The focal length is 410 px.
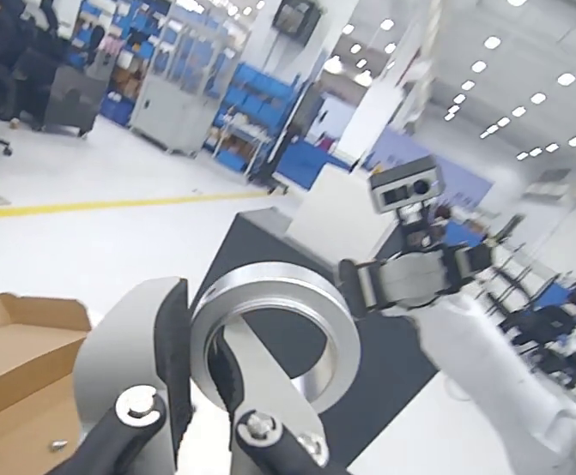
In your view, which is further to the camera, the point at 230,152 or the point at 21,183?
the point at 230,152

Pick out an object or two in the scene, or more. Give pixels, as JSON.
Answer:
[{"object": "ring", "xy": [265, 289]}]

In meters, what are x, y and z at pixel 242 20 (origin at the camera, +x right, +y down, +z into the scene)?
(-0.728, -3.326, 6.953)

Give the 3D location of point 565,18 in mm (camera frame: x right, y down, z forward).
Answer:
(3570, -2820, 6400)

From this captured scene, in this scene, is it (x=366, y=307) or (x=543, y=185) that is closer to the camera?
(x=366, y=307)

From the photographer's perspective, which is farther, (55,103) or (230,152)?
(230,152)

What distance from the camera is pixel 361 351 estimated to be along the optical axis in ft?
4.094

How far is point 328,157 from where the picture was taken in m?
7.178

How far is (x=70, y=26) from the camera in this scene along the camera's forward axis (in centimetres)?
386.4

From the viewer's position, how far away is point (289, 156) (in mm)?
7108

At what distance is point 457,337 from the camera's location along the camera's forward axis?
1.813 ft

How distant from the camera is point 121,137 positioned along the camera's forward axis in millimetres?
5897

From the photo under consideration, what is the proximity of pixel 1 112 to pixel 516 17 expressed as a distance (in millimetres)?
7112

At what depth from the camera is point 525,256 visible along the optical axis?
7.268m

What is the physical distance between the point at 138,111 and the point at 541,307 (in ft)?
20.131

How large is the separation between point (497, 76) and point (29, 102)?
6.822 m

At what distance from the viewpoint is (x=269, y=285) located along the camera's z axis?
0.127 meters

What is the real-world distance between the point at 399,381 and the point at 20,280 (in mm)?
1786
